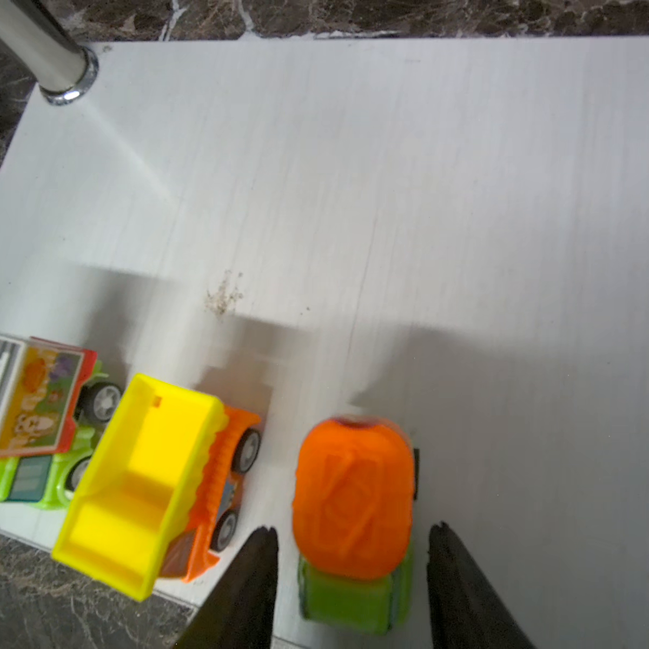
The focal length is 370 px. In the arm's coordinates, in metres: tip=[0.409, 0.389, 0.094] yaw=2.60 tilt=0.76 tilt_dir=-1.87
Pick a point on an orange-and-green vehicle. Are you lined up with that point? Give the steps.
Orange-and-green vehicle: at (353, 494)
Spot straight below the gripper: (348, 541)
Offset right in the picture ≈ 0.006 m
Offset up in the picture ≈ 0.014 m
Picture right, in the arm's axes = (cos(yaw), sin(yaw)) = (cos(2.60), sin(2.60)) = (-0.857, 0.516)
Picture up, in the arm's axes = (-sin(yaw), cos(yaw)) = (-0.516, -0.857)
Move = offset right * picture right + offset up * picture up = 0.006 * (-0.857, 0.516) + 0.014 * (-0.516, -0.857) = (-0.012, -0.009) m
New position = tip + move = (0.409, 0.389) + (-0.012, -0.009) = (0.397, 0.380) m
Distance to move = sqrt((-0.012)^2 + (-0.009)^2) = 0.015 m
Lined up (within 0.02 m)? 0.015 < 0.02, so yes
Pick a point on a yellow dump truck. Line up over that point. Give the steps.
Yellow dump truck: at (147, 477)
Spot straight below the gripper: (348, 541)
Offset right in the picture ≈ -0.048 m
Offset up in the picture ≈ 0.014 m
Picture right, in the arm's axes = (cos(yaw), sin(yaw)) = (cos(2.60), sin(2.60)) = (-0.857, 0.516)
Picture up, in the arm's axes = (-sin(yaw), cos(yaw)) = (-0.516, -0.857)
Move = offset right * picture right + offset up * picture up = -0.048 * (-0.857, 0.516) + 0.014 * (-0.516, -0.857) = (0.034, -0.037) m
New position = tip + move = (0.409, 0.389) + (0.034, -0.037) = (0.443, 0.352) m
Distance to move = sqrt(0.034^2 + (-0.037)^2) = 0.050 m
Lined up before moving (within 0.02 m)? 0.050 >= 0.02, so no
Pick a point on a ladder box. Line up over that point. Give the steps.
Ladder box: at (2, 404)
Spot straight below the gripper: (348, 541)
Offset right in the picture ≈ -0.087 m
Offset up in the picture ≈ 0.030 m
Picture right, in the arm's axes = (cos(yaw), sin(yaw)) = (cos(2.60), sin(2.60)) = (-0.857, 0.516)
Picture up, in the arm's axes = (-sin(yaw), cos(yaw)) = (-0.516, -0.857)
Move = offset right * picture right + offset up * picture up = -0.087 * (-0.857, 0.516) + 0.030 * (-0.516, -0.857) = (0.059, -0.071) m
New position = tip + move = (0.409, 0.389) + (0.059, -0.071) = (0.468, 0.318) m
Distance to move = sqrt(0.059^2 + (-0.071)^2) = 0.092 m
Lined up before moving (within 0.02 m)? 0.092 >= 0.02, so no
